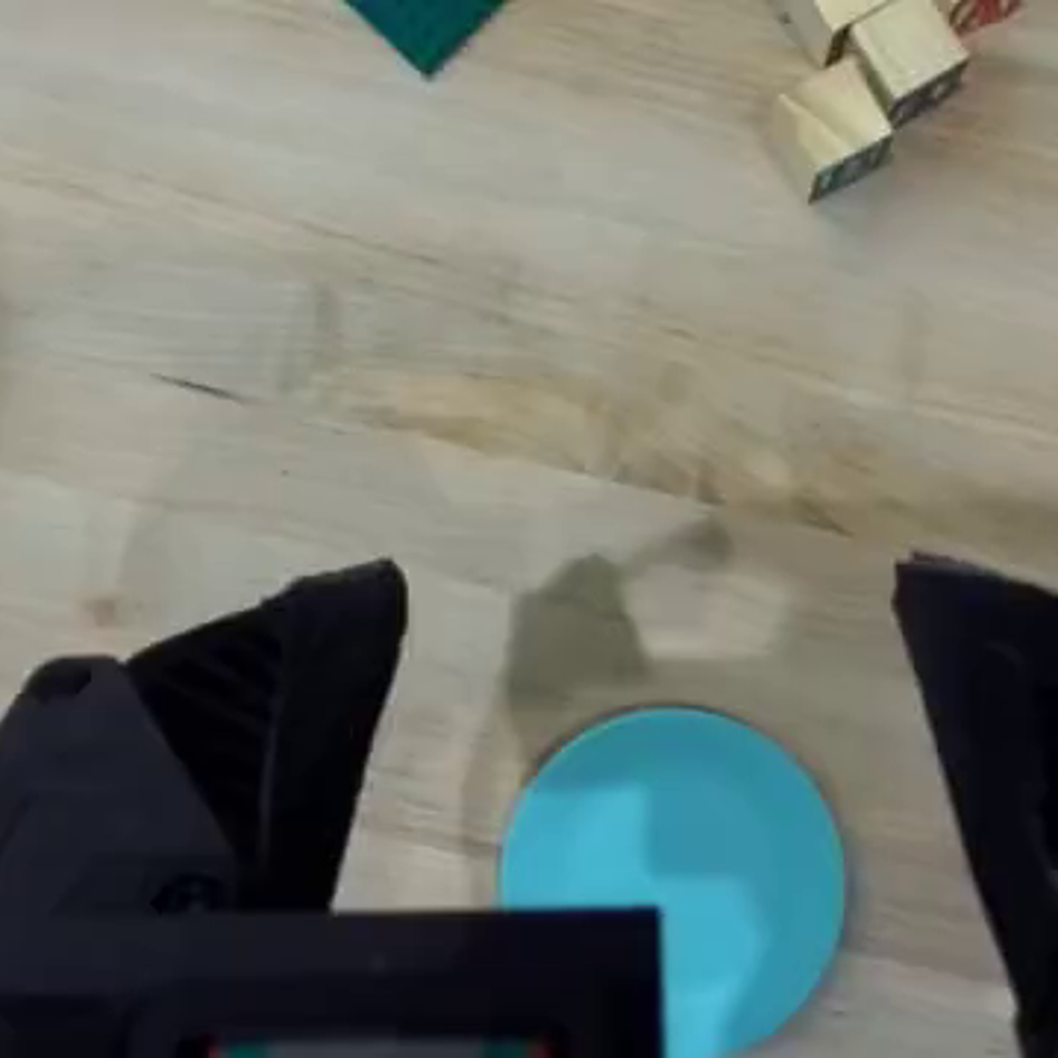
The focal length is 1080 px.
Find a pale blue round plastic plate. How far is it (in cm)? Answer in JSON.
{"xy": [674, 818], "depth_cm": 36.1}
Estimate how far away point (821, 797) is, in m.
0.358
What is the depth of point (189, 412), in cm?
38.2
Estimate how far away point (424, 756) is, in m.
0.370
